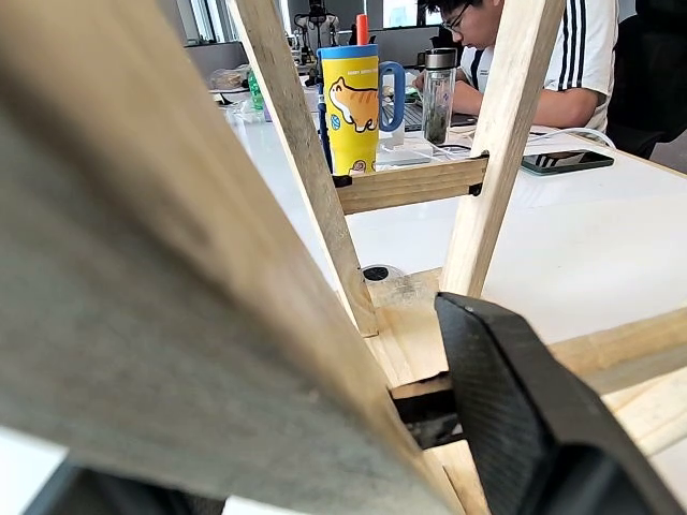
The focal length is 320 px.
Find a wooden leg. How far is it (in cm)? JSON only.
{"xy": [523, 42], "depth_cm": 17.6}
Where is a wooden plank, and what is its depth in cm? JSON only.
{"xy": [259, 31], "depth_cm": 14.1}
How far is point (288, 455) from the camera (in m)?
0.063
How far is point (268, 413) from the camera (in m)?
0.057
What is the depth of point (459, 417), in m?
0.083
